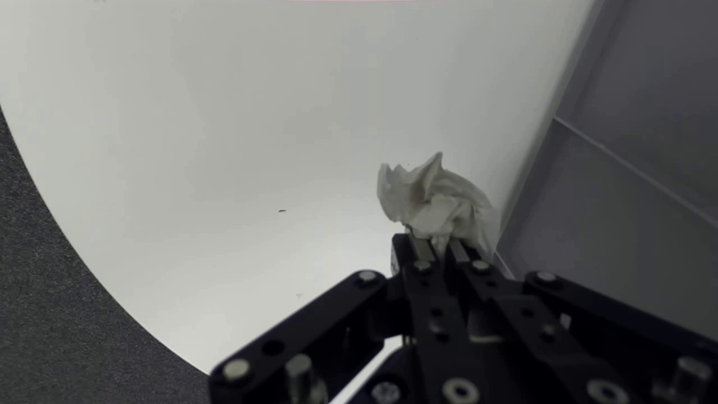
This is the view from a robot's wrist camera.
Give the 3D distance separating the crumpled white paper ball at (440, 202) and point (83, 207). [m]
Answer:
0.37 m
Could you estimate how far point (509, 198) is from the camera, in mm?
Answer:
425 mm
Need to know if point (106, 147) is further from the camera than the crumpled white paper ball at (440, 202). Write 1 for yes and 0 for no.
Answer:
1
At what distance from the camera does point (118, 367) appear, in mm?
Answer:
1653 mm
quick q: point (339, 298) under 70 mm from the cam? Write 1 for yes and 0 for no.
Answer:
0
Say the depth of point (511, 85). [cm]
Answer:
35 cm
